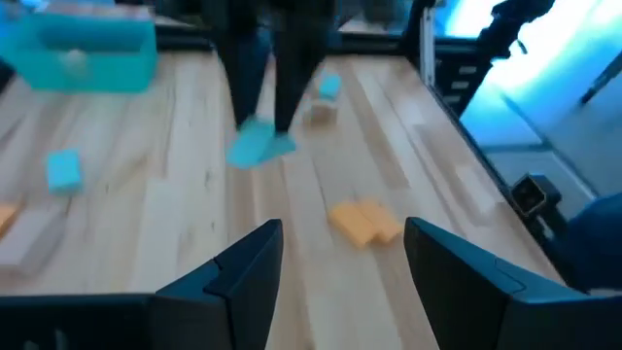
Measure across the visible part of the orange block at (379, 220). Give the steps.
True size ≈ 6.0 cm
Opposite edges: (360, 201), (394, 235)
Size in the image = √((394 - 360)² + (235 - 201)²) = 48 px
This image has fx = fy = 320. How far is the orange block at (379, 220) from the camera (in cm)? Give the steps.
Depth = focal length × true size / size in the image = 320 × 6.0 / 48 = 40.0 cm
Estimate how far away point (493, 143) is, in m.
1.904
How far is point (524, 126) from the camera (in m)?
2.070
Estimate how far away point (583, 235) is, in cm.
41.1
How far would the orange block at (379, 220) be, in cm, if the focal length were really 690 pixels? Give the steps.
Depth = focal length × true size / size in the image = 690 × 6.0 / 48 = 86.2 cm
